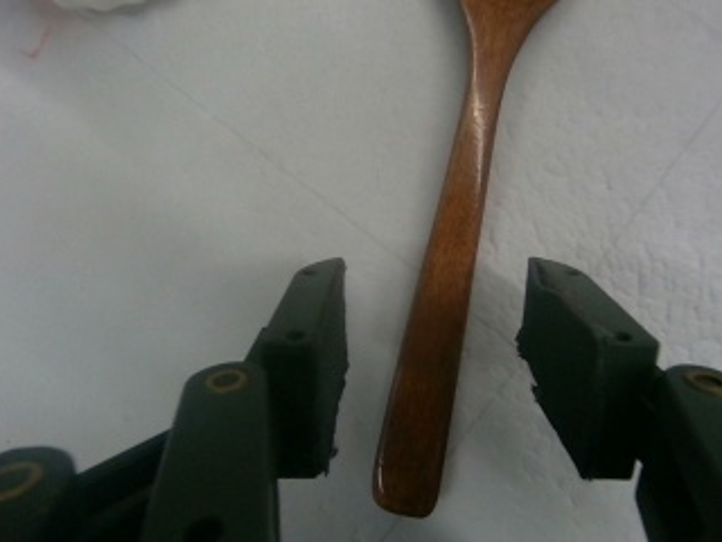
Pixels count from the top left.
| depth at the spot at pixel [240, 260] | 12.7 cm |
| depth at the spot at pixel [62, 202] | 13.2 cm |
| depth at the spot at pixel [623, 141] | 11.7 cm |
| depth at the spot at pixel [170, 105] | 13.0 cm |
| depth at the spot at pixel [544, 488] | 11.8 cm |
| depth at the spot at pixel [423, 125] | 12.3 cm |
